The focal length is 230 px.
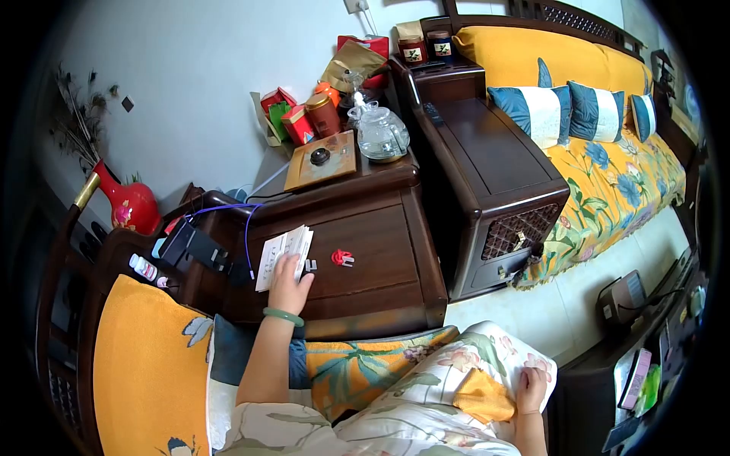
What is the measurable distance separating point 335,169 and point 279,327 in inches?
18.14

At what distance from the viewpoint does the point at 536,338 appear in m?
0.73

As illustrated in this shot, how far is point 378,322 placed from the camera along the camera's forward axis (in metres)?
0.62

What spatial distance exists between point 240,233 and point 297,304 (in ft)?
1.17

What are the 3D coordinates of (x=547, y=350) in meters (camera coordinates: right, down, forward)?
(0.895, 0.620, 0.696)

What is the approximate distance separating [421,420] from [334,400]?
370 mm

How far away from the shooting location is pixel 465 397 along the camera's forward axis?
31.5cm

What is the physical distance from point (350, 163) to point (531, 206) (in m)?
0.50

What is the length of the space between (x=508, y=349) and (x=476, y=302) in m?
0.49

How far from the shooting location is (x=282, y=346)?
32.6cm

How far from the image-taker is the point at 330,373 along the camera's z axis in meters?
0.55

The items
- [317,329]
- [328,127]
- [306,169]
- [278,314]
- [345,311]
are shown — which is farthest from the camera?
[328,127]

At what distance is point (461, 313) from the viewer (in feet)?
2.85

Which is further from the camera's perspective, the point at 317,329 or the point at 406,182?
the point at 317,329

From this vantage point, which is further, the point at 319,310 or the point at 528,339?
the point at 528,339

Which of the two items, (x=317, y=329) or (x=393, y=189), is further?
(x=317, y=329)

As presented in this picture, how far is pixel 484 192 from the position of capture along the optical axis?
1.689 ft

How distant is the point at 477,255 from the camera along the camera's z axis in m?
0.58

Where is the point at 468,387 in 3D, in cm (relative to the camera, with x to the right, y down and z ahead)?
(22.9, 35.1, 35.2)

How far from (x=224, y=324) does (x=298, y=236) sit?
0.28 m

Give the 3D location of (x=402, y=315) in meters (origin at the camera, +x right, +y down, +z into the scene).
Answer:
(0.122, 0.267, 0.604)

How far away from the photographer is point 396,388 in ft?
1.42

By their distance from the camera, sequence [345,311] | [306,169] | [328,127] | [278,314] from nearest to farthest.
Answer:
[278,314]
[345,311]
[306,169]
[328,127]
